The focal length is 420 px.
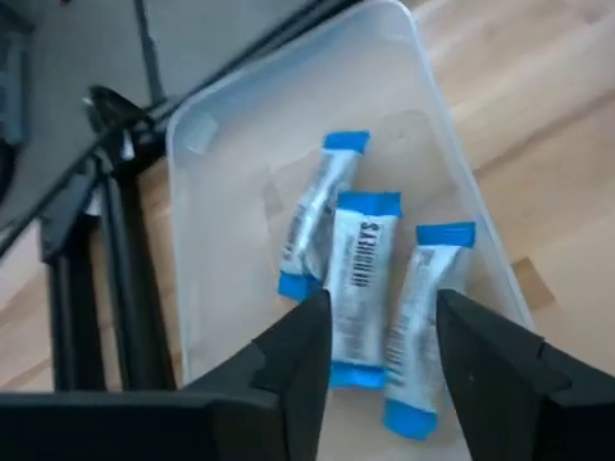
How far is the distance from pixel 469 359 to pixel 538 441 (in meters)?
0.024

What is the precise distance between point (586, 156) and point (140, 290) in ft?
0.844

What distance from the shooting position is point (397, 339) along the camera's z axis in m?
0.161

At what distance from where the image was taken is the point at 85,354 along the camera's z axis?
0.913 ft

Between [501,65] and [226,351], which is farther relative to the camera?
[226,351]

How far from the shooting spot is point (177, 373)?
0.255 m

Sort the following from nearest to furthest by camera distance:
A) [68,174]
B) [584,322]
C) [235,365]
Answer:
1. [235,365]
2. [584,322]
3. [68,174]

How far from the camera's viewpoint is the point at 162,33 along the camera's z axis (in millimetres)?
1934

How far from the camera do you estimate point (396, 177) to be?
8.68 inches

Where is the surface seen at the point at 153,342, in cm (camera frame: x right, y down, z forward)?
(-9.1, 6.7, 25.5)

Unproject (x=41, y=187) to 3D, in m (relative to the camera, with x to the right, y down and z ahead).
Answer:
(-1.223, -0.198, 2.035)

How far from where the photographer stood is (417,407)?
152 mm

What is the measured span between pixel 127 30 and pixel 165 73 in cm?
47.6

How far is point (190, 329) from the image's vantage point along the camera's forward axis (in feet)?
0.848

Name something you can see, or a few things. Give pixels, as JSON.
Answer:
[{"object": "clear tray", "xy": [209, 258]}]

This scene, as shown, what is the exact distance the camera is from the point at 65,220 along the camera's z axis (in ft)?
1.024

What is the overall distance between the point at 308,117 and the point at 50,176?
2132mm

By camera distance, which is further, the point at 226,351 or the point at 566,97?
the point at 226,351
